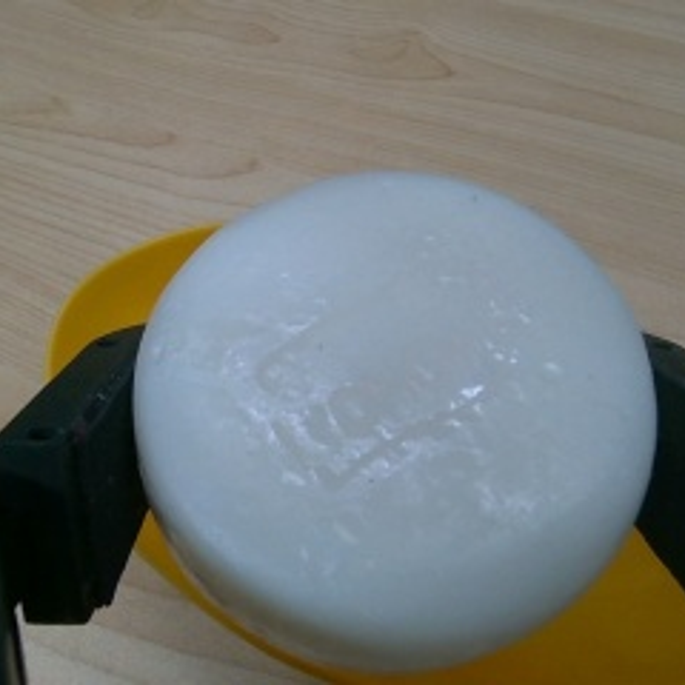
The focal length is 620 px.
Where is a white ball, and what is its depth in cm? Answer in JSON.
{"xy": [395, 378], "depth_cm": 7.2}
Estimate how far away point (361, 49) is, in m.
0.228
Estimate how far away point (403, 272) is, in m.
0.077
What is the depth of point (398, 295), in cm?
7.6
